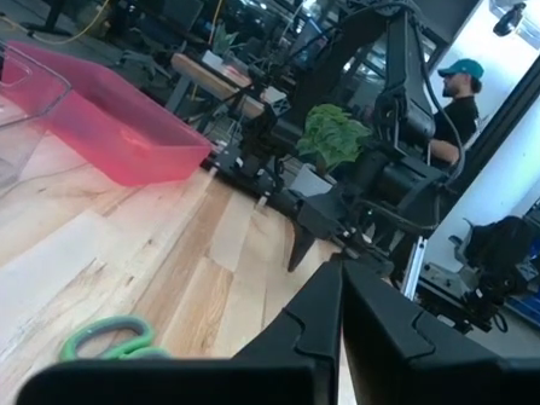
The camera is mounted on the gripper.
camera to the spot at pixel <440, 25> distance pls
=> It's 3.991 m away.
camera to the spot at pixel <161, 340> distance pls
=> It's 0.334 m away.
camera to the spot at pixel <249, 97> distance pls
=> It's 1.918 m away.
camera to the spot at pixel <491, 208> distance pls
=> It's 3.487 m away.
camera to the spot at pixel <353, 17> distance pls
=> It's 0.601 m away.
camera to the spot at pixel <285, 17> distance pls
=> It's 3.606 m away.
